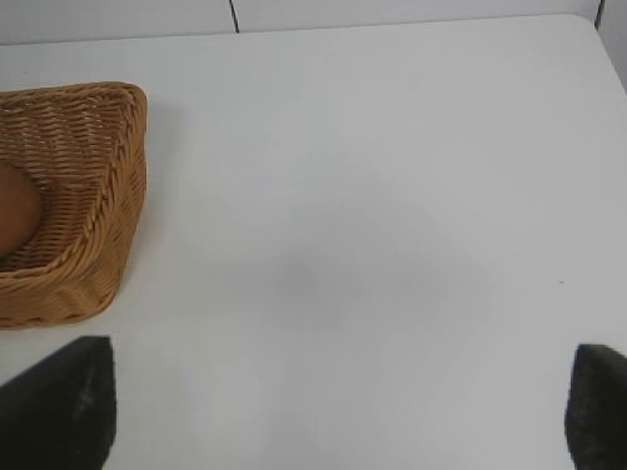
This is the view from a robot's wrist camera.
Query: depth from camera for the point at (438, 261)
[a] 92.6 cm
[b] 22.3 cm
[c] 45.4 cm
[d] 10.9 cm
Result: [c] 45.4 cm
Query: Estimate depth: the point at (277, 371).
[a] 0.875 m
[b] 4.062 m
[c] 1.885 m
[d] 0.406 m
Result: [d] 0.406 m
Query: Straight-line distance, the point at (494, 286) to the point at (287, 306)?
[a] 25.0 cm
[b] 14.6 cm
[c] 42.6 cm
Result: [b] 14.6 cm
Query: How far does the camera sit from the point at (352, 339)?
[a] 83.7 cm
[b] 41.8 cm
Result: [b] 41.8 cm
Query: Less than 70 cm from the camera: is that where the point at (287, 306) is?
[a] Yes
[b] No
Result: [a] Yes
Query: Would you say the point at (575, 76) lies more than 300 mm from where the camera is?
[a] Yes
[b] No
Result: [a] Yes
